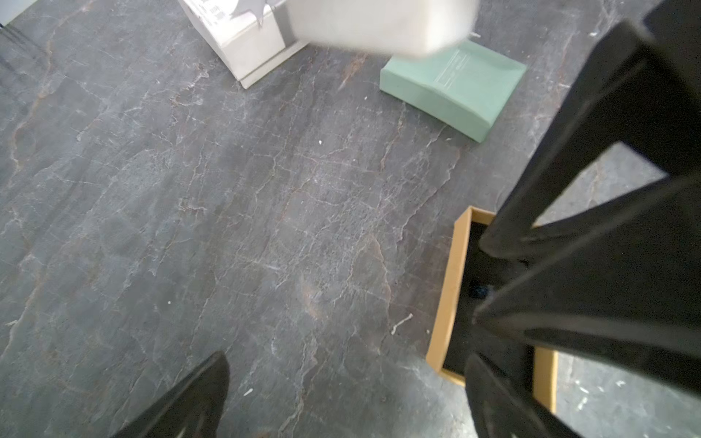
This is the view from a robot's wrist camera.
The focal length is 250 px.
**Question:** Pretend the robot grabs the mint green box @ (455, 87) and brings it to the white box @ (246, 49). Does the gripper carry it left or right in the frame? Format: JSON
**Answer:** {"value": "left"}

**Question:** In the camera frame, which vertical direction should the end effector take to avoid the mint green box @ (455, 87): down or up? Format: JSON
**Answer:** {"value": "down"}

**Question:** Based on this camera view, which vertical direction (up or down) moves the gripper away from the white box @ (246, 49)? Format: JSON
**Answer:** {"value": "down"}

